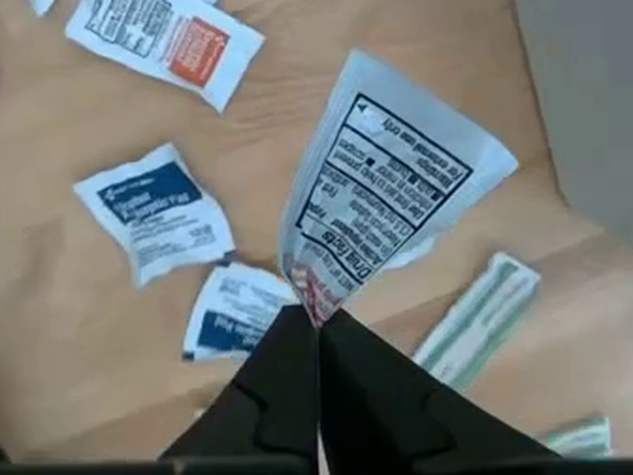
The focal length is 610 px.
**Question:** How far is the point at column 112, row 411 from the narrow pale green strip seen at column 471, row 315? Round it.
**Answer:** It comes to 6 inches.

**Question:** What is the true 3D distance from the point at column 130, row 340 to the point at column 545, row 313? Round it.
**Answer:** Close to 7 inches.

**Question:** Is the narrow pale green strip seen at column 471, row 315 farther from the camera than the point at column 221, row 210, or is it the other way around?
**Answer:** The farther one is the narrow pale green strip seen at column 471, row 315.

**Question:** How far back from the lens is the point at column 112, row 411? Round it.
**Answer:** 10 inches from the camera.

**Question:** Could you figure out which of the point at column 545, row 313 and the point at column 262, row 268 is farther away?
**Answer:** The point at column 545, row 313 is deeper.

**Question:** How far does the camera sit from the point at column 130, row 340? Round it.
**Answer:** Depth: 10 inches.

